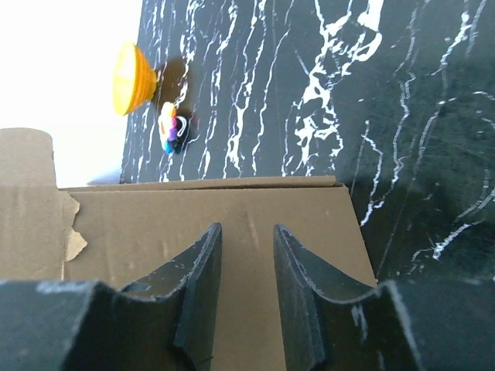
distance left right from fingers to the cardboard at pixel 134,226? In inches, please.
The off-center distance of the cardboard at pixel 134,226 from the gripper centerline is 2.2in left.
